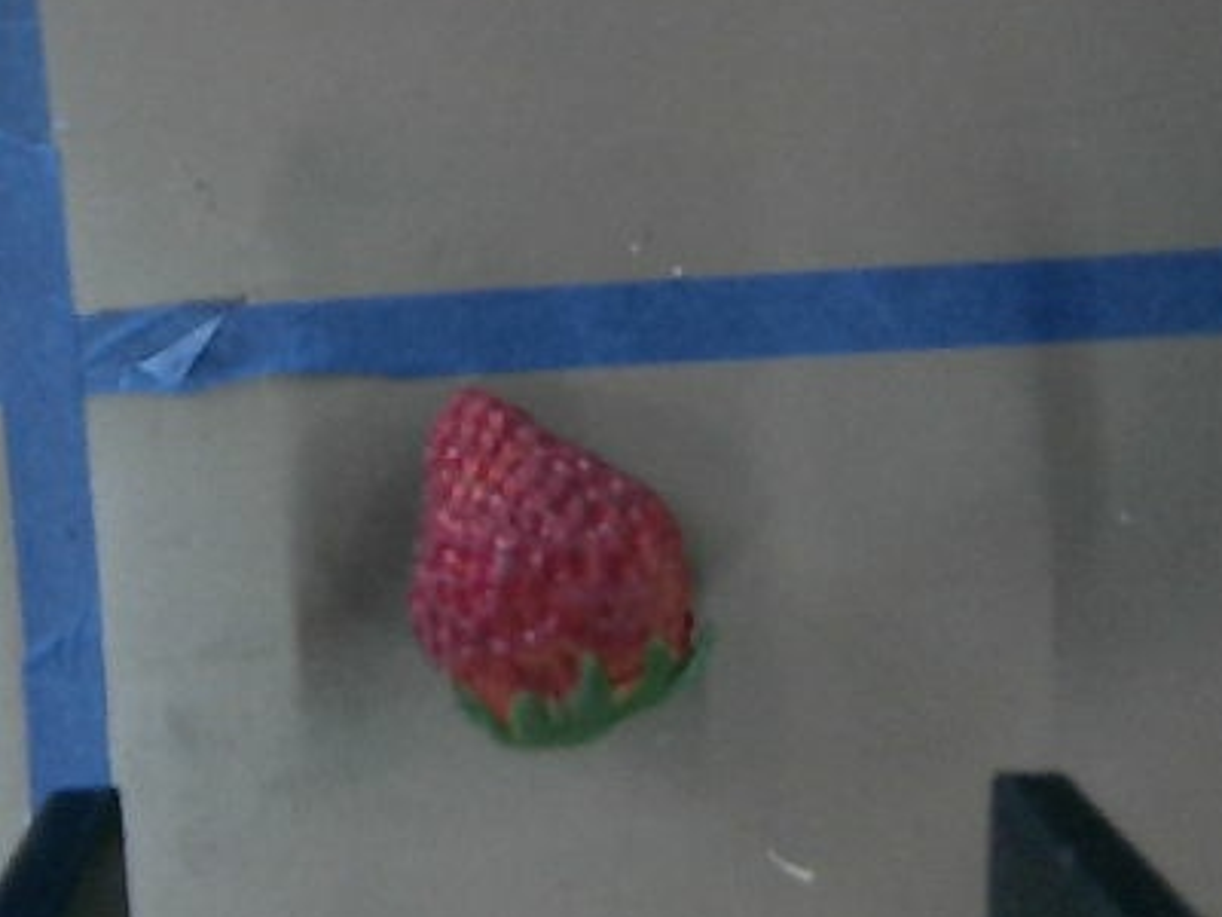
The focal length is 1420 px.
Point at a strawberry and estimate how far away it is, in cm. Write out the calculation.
Position in the image: (548, 591)
Edge pixels: (422, 520), (683, 679)
Size in the image = √((683 − 422)² + (679 − 520)²) = 306 px
Real size ≈ 3.3 cm
Distance from the camera = focal length × real size ÷ size in the image = 1420 × 3.3 ÷ 306 = 15.3 cm
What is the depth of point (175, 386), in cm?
17.0
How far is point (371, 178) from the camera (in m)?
0.167
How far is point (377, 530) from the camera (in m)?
0.172
